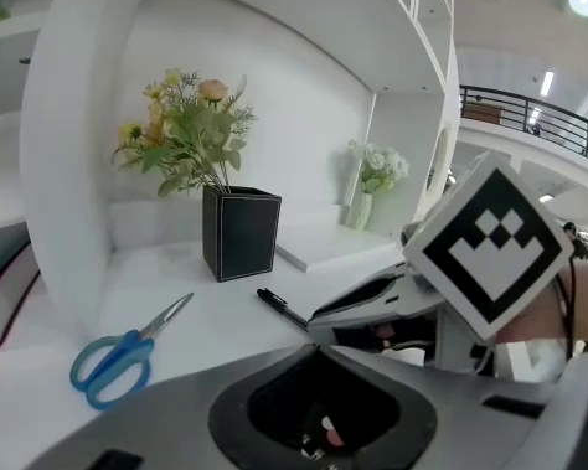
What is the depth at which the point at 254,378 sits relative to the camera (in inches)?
2.42

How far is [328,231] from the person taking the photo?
0.529 m

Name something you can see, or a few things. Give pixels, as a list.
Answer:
- small black card (324, 437)

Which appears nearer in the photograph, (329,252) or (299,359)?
(299,359)

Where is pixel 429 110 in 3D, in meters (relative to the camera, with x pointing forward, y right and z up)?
(0.438, 0.401, 0.396)

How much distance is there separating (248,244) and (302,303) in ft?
0.349

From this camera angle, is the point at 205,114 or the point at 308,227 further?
the point at 308,227

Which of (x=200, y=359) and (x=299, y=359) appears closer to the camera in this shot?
(x=299, y=359)

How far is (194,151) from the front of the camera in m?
0.245

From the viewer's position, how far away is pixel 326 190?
59.7 centimetres

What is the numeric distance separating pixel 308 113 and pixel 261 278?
1.427 feet

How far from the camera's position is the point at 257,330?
0.178 metres

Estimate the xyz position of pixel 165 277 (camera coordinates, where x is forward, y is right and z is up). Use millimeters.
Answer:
(235, -181, -55)

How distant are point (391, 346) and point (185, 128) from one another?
0.336m

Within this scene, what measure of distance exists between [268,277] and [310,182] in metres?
0.354

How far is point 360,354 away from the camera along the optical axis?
0.083 m

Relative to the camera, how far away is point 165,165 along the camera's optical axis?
25.1 centimetres

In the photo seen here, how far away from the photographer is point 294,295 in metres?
0.246
